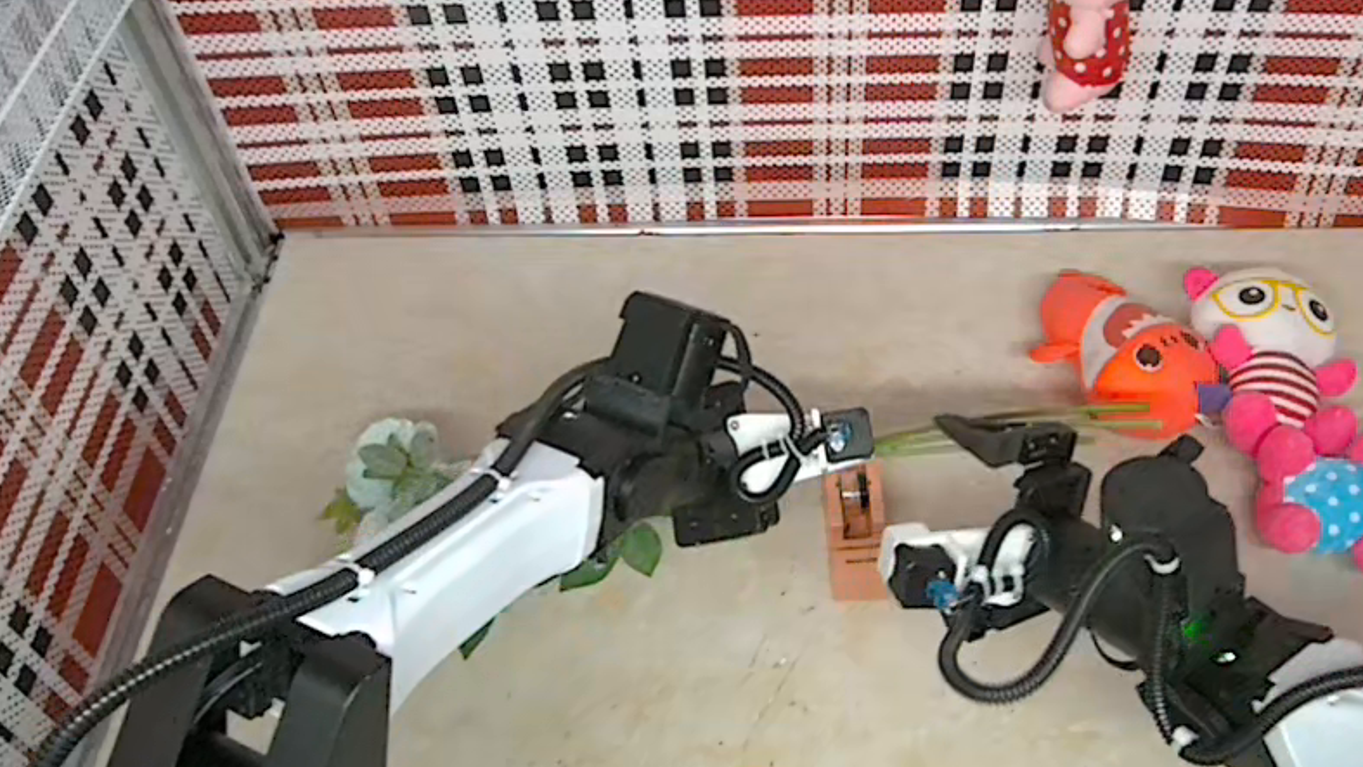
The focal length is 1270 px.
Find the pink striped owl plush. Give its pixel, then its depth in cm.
(1273, 335), 106.3 cm
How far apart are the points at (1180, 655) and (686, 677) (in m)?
0.400
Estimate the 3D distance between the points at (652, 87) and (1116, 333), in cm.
47.4
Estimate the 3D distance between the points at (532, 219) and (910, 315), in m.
0.402
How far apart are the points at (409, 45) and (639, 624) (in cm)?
54.9
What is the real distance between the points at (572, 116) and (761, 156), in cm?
18.5
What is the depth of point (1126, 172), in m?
1.260
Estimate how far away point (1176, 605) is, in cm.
66.4
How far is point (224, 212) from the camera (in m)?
1.198
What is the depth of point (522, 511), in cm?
60.0
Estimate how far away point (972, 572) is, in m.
0.713
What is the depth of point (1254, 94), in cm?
118.3
